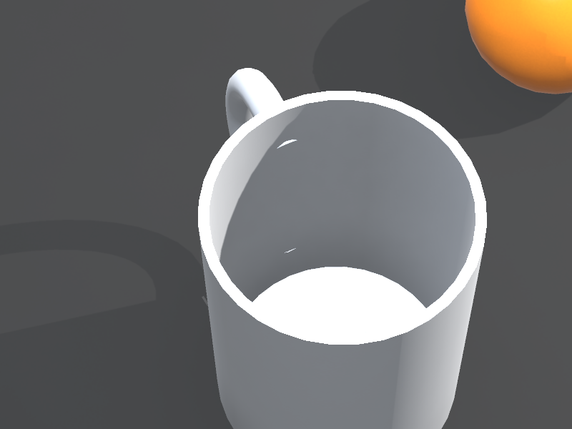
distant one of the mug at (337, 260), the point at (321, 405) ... The mug at (337, 260)
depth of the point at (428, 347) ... 46.2 centimetres
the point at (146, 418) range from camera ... 54.8 centimetres
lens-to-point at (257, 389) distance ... 49.0 centimetres
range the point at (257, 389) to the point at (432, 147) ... 8.5 centimetres
